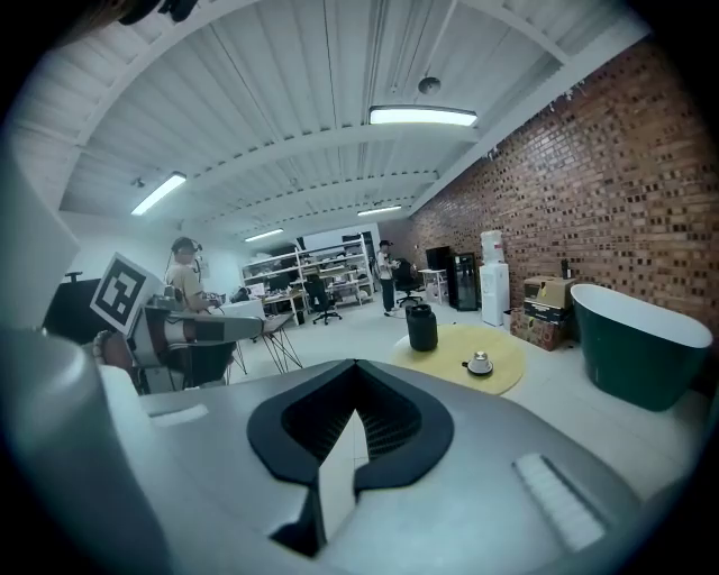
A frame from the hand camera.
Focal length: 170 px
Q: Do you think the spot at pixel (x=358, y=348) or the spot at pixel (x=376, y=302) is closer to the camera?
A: the spot at pixel (x=358, y=348)
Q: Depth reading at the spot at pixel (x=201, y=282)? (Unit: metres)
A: 2.9m
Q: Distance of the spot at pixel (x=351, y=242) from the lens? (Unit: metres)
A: 4.8m
